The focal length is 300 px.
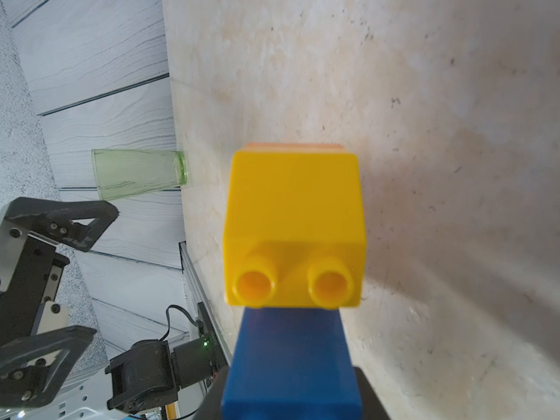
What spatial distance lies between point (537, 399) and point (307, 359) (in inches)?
2.73

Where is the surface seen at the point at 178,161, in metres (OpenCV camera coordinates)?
(-0.179, -0.080, 0.534)

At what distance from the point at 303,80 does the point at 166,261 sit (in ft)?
2.206

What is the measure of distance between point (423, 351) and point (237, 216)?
3.74 inches

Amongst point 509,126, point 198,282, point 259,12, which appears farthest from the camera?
point 198,282

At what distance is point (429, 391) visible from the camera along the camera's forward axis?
12.0 cm

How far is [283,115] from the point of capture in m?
0.191

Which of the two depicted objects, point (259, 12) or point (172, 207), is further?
point (172, 207)

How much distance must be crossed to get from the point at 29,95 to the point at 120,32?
207 mm

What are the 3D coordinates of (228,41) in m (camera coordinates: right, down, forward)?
(-0.045, -0.138, 0.259)

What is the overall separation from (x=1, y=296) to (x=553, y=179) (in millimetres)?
315

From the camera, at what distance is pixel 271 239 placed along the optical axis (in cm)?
7.6

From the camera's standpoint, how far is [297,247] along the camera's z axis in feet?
0.251

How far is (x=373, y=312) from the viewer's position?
14.1 centimetres

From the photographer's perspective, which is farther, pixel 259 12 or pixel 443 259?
pixel 259 12

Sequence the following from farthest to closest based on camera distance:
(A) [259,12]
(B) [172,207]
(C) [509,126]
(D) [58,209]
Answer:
(B) [172,207]
(D) [58,209]
(A) [259,12]
(C) [509,126]

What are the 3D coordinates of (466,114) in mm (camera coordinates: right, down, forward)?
(57, -27, 87)

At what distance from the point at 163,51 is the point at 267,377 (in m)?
0.630

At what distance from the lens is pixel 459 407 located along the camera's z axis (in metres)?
0.108

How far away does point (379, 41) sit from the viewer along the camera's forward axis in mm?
112

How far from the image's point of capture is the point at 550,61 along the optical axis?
0.067 metres

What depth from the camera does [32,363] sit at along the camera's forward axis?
0.683ft
